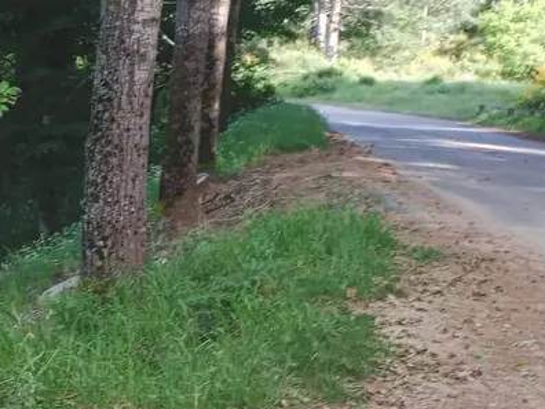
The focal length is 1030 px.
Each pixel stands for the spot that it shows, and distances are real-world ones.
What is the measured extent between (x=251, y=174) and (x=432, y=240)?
15.3 ft

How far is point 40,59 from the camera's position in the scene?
1717 cm

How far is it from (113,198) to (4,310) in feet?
3.70

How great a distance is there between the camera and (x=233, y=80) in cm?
2274

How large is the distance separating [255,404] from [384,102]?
34.5m

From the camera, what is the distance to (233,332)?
664 cm

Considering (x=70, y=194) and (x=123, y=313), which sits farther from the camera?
(x=70, y=194)

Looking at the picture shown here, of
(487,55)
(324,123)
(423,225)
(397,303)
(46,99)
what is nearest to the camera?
(397,303)

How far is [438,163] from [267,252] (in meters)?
8.91

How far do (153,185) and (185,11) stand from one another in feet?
11.8

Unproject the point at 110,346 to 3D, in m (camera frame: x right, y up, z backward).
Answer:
(-0.93, -0.81, -5.91)

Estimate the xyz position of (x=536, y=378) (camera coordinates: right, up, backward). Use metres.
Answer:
(1.58, -1.04, -6.50)

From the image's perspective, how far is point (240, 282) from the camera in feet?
24.1

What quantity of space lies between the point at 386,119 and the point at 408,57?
3875 centimetres

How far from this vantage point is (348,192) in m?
11.6

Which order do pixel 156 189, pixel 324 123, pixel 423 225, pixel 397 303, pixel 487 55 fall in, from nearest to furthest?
pixel 397 303, pixel 423 225, pixel 156 189, pixel 324 123, pixel 487 55

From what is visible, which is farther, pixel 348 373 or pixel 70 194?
pixel 70 194

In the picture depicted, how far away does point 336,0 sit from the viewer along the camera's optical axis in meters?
71.0

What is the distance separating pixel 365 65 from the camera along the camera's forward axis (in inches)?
2455

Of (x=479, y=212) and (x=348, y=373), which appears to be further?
(x=479, y=212)

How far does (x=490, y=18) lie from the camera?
58.4m

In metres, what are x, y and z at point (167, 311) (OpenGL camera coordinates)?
(-0.67, -0.68, -6.56)

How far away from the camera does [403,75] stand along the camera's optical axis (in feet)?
173
